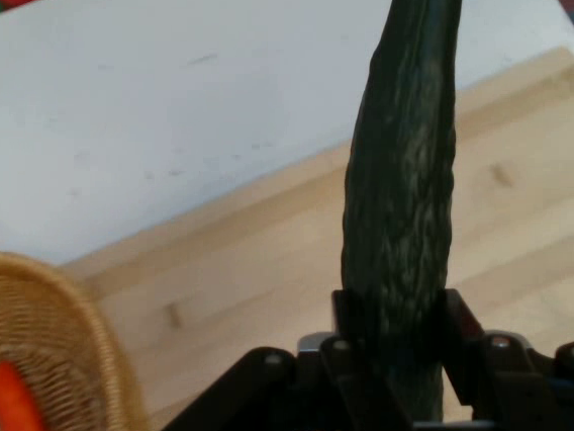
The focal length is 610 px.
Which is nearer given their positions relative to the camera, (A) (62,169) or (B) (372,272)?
(B) (372,272)

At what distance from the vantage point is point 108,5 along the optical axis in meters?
0.62

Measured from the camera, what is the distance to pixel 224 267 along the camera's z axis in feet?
1.45

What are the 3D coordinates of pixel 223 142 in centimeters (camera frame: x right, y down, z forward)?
(-5.2, -6.1, 50.6)

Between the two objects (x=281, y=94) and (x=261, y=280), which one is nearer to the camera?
(x=261, y=280)

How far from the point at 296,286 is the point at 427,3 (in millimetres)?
282

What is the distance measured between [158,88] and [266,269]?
0.713ft

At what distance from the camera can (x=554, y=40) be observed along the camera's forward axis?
47.4cm

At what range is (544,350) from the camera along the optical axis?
36.5 cm

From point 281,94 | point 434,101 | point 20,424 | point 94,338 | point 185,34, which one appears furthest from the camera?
point 185,34

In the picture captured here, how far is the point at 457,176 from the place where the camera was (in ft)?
1.42

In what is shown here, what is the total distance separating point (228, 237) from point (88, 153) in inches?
6.63

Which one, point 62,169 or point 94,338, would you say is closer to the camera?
point 94,338

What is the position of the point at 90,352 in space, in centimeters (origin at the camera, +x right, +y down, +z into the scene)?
(-13.3, 9.3, 41.7)

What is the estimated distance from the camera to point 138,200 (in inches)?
19.67

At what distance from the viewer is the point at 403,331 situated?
0.539ft

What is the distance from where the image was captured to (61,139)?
548 mm

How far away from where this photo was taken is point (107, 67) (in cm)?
57.7

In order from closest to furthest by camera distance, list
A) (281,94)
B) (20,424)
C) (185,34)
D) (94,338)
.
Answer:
(94,338), (20,424), (281,94), (185,34)

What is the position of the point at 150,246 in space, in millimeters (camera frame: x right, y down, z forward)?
(-104, 23, 464)

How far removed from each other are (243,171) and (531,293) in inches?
9.08

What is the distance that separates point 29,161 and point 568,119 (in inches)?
17.30

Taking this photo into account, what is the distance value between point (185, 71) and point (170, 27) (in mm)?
59
